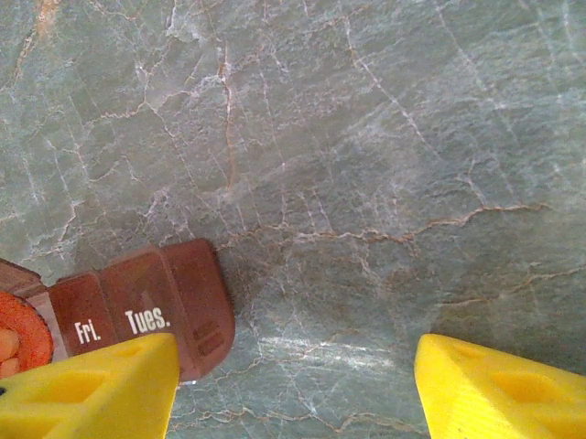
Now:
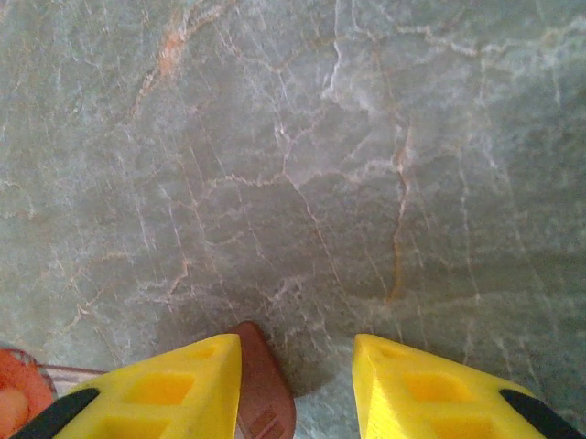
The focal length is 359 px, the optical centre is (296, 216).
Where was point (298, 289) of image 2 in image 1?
[165, 199]
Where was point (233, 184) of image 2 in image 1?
[107, 120]
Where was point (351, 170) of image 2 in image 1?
[192, 88]
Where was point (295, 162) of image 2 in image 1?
[152, 90]
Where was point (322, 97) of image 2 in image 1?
[167, 34]
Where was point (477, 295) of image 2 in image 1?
[283, 163]
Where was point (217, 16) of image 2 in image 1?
out of view
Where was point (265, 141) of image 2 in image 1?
[128, 78]
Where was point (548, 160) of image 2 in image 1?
[307, 53]
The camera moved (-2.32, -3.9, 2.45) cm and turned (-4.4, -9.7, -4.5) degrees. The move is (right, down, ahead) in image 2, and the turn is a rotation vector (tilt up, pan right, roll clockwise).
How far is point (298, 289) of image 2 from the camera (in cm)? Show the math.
Match in image 1: (165, 199)
Lens distortion: small
Corrected for the turn = (165, 199) rotated by (4.4, 9.7, 4.5) degrees = (232, 165)
Shift in y = 165 - 289 = -124 px
Pixels from centre = 165 - 216 = -51 px
Depth = (focal length · move down - pixels from centre · move ahead) / shift = (359 · (-3.9) - (-51) · 2.45) / (-124) = (-1400.1 - (-124.95)) / (-124) = -1275.15 / (-124) = 10.3 cm
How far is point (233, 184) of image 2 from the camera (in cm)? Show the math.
Match in image 1: (107, 120)
Lens distortion: small
Corrected for the turn = (107, 120) rotated by (4.4, 9.7, 4.5) degrees = (184, 86)
Shift in y = 86 - 184 = -98 px
Pixels from centre = 86 - 216 = -130 px
Depth = (focal length · move down - pixels from centre · move ahead) / shift = (359 · (-3.9) - (-130) · 2.45) / (-98) = (-1400.1 - (-318.5)) / (-98) = -1081.6 / (-98) = 11.0 cm
